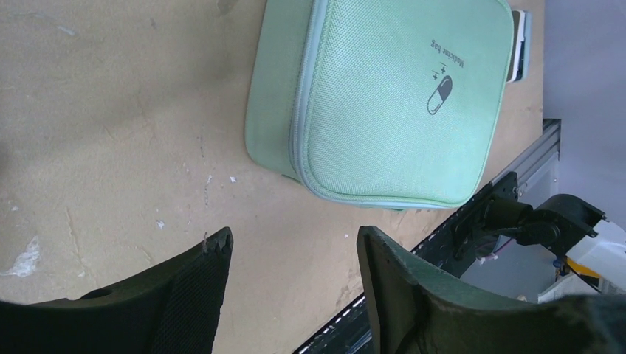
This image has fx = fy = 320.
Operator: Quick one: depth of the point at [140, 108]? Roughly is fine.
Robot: 24 cm
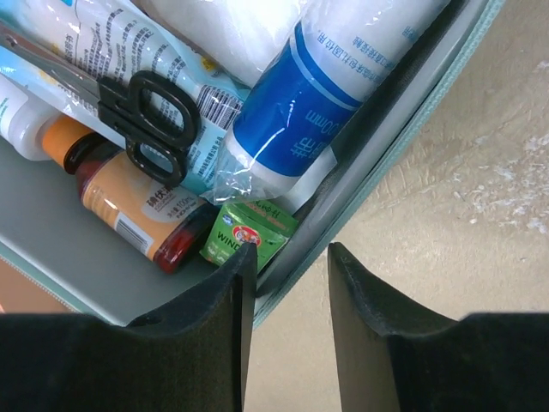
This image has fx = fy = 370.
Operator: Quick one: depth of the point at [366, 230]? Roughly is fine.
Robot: 20 cm
